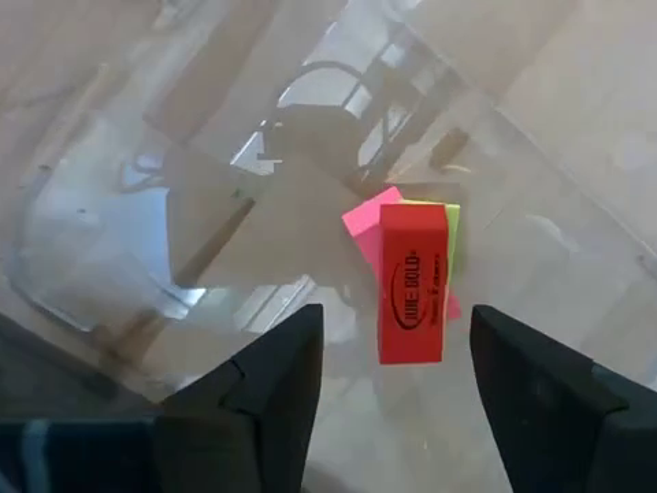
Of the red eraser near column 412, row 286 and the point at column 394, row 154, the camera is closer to the red eraser near column 412, row 286.
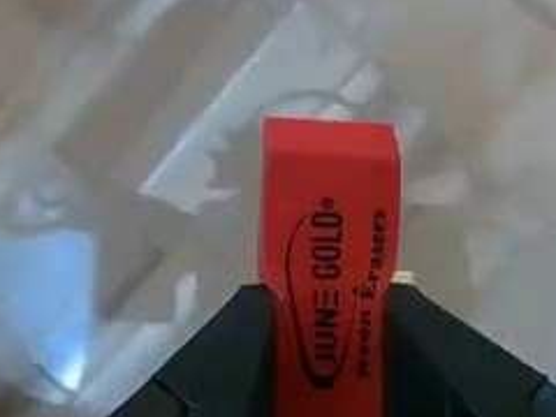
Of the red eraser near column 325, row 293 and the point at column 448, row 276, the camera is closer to the red eraser near column 325, row 293.
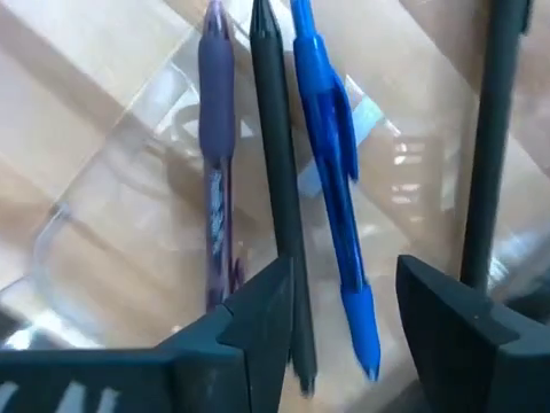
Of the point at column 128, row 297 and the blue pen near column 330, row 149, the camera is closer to the blue pen near column 330, row 149.
